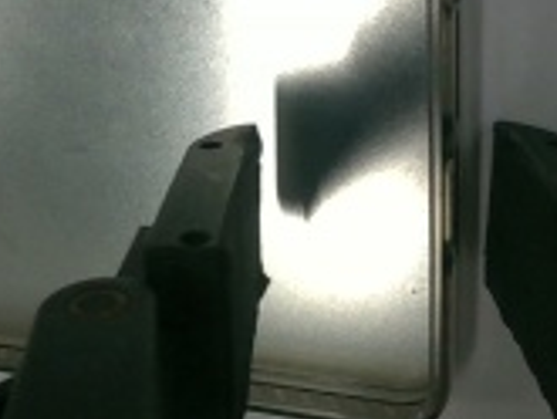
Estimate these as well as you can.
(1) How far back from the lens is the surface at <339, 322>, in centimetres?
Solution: 12.5cm
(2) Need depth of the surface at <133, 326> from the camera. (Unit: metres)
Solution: 0.062m
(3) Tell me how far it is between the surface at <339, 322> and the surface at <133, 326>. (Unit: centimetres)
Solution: 6.7cm
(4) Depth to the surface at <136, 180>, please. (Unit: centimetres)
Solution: 12.7cm
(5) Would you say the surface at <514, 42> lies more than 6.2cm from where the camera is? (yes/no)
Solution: Yes
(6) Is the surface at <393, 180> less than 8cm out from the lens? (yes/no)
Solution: No
